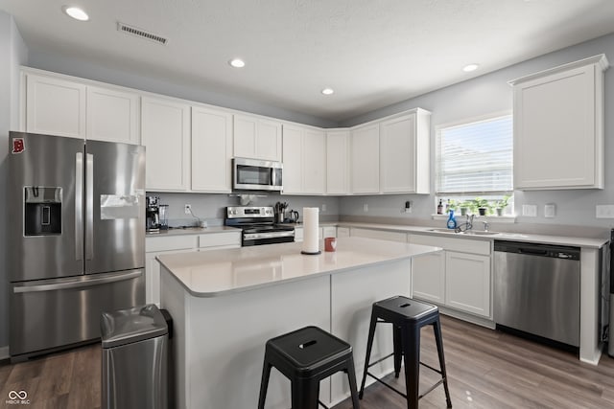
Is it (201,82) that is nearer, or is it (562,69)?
(562,69)

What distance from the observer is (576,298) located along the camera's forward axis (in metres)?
2.38

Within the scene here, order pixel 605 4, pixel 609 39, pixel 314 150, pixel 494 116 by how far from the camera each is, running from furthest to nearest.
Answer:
pixel 314 150 → pixel 494 116 → pixel 609 39 → pixel 605 4

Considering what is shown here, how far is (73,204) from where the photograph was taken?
249 centimetres

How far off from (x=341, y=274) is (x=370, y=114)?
3756 mm

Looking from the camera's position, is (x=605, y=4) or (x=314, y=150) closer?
(x=605, y=4)

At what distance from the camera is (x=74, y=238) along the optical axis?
2494 millimetres

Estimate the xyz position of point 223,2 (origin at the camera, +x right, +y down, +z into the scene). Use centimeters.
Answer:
(-65, -156, 224)

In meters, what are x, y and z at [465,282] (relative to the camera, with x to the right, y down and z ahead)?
(1.68, 0.82, 3.09)

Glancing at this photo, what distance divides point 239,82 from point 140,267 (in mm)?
2482

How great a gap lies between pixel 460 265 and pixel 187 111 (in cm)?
364

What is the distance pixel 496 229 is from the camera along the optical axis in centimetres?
335

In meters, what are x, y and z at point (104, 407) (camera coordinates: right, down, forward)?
(-0.95, 0.95, 1.36)

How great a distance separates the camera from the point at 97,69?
10.8 feet

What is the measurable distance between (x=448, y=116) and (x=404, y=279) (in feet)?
8.51

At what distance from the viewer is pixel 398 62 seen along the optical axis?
319cm

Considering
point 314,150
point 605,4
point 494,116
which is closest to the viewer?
point 605,4

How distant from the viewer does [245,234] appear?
12.1 ft

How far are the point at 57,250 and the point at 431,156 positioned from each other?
4260 mm

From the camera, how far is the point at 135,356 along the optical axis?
1365mm

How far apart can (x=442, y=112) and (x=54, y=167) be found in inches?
169

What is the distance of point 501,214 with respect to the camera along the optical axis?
3328 millimetres

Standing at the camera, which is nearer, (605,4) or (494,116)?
(605,4)
